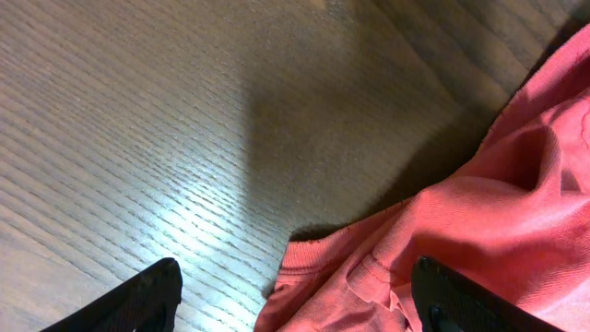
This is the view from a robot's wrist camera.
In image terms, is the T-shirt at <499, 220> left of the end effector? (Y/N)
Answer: N.
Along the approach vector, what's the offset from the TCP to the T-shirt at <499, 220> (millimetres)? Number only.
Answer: 36
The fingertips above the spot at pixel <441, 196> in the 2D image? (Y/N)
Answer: N.
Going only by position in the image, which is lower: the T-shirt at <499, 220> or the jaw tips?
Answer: The jaw tips.
